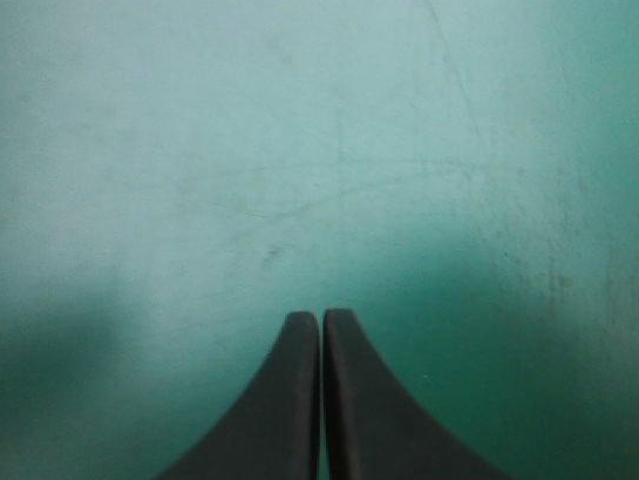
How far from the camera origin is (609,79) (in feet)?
1.175

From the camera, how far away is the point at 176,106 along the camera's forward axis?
209 mm

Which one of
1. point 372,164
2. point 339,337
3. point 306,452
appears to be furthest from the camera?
point 372,164

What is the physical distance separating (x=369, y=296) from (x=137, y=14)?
0.471ft

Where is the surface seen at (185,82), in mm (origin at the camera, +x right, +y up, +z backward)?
(-50, 58, -212)

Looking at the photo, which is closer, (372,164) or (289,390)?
(289,390)

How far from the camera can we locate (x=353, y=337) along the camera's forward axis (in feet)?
0.340

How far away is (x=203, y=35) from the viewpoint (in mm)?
217

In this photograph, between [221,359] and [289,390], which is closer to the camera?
[289,390]

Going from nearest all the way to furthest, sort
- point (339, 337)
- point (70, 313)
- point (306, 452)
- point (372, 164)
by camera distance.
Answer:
1. point (306, 452)
2. point (339, 337)
3. point (70, 313)
4. point (372, 164)

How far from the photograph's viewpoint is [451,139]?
28.3 cm

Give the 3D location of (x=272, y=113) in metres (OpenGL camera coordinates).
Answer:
(-0.019, 0.051, -0.230)

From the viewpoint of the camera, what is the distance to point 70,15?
0.192 meters

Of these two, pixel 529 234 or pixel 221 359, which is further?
pixel 529 234

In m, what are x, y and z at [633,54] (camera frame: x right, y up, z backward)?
(0.204, 0.120, -0.374)

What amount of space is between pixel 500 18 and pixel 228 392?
0.779 feet

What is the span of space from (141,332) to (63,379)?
0.087 feet

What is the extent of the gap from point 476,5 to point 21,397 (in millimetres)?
270

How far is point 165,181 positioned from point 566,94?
24.5 cm

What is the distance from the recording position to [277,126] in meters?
0.231

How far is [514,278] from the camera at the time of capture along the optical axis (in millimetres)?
299

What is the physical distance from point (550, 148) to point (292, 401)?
28.3cm

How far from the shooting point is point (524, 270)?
0.304 meters
